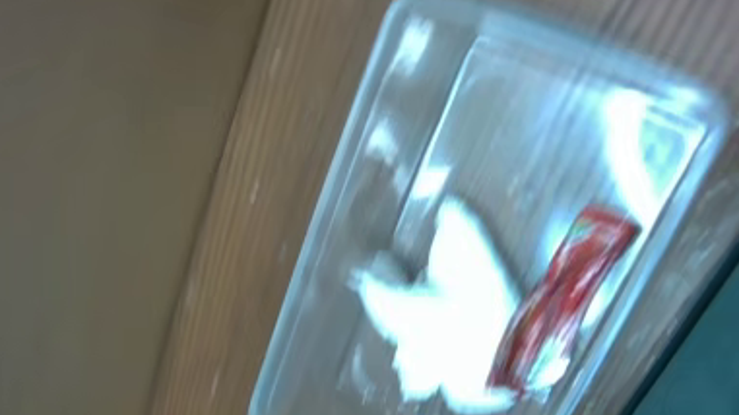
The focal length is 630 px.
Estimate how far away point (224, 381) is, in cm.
59.7
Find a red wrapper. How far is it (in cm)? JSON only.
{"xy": [542, 334], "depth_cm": 40.2}
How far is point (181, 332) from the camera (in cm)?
62.0
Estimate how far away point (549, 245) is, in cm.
41.7
